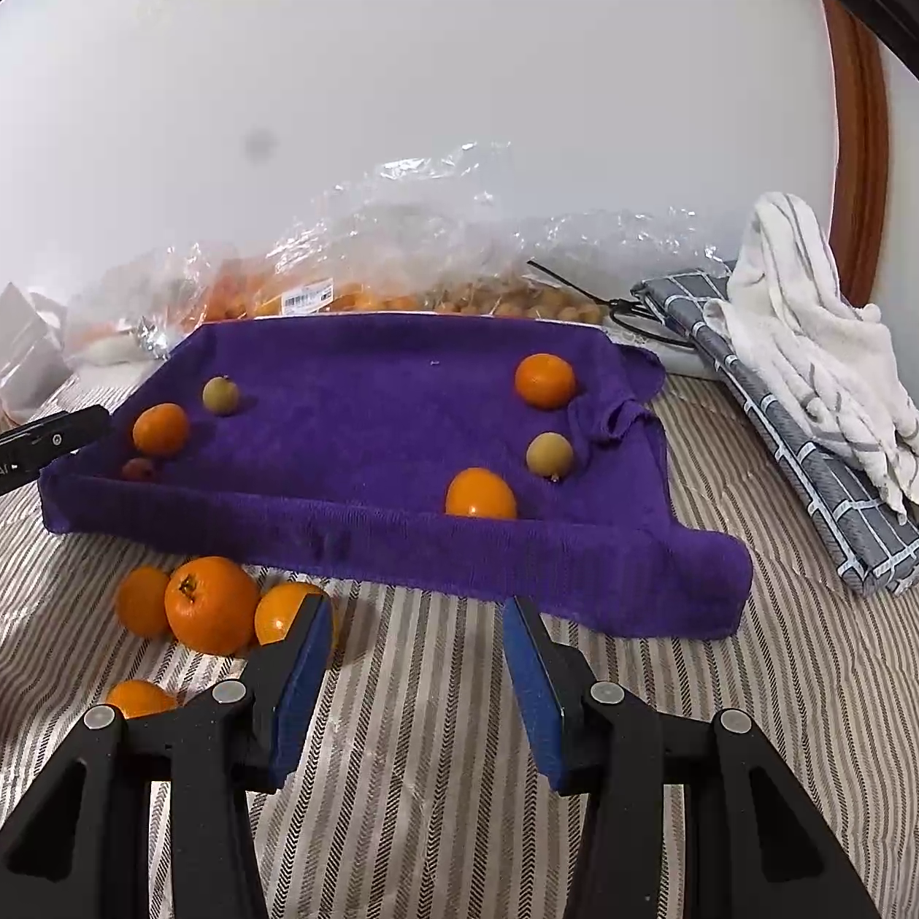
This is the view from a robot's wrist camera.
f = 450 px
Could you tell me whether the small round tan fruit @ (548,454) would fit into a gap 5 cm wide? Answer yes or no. yes
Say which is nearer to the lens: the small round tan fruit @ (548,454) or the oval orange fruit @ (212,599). the oval orange fruit
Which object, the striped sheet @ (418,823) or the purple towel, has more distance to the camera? the purple towel
